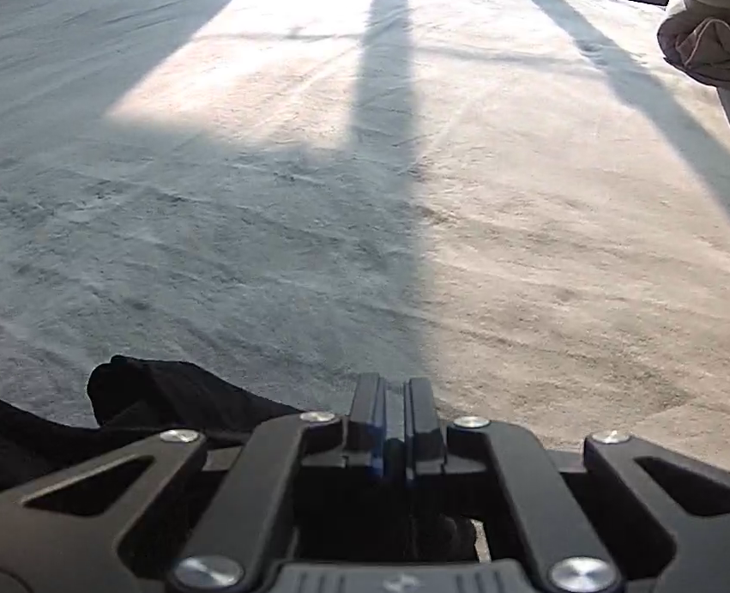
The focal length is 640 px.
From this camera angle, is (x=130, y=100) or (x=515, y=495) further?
(x=130, y=100)

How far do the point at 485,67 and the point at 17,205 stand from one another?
1.869 feet

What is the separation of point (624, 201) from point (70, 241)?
0.427m

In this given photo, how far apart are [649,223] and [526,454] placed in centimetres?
42.0

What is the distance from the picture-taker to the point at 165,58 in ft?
2.529

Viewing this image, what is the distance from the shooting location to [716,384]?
0.317m

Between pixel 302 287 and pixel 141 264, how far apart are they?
0.361 feet

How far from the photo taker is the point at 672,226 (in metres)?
0.451

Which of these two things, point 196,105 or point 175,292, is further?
point 196,105

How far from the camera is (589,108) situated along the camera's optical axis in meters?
0.648

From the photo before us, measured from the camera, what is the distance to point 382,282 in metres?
0.396

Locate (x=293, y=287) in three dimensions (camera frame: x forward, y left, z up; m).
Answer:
(0.390, 0.044, 0.006)

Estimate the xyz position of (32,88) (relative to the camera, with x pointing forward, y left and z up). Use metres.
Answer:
(0.681, 0.415, 0.245)

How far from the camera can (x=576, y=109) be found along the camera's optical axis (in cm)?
64.8

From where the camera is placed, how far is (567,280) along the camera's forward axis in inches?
15.69

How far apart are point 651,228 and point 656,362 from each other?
15.3 centimetres

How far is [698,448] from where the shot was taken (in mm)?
283

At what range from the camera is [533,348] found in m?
0.348

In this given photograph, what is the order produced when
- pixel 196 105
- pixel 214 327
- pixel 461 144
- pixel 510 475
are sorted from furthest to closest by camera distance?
pixel 196 105
pixel 461 144
pixel 214 327
pixel 510 475

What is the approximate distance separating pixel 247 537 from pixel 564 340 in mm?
312

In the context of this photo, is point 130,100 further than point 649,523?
Yes

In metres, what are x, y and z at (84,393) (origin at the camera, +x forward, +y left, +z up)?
(0.308, 0.146, -0.053)

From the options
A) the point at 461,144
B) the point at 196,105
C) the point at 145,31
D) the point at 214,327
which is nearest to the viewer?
the point at 214,327
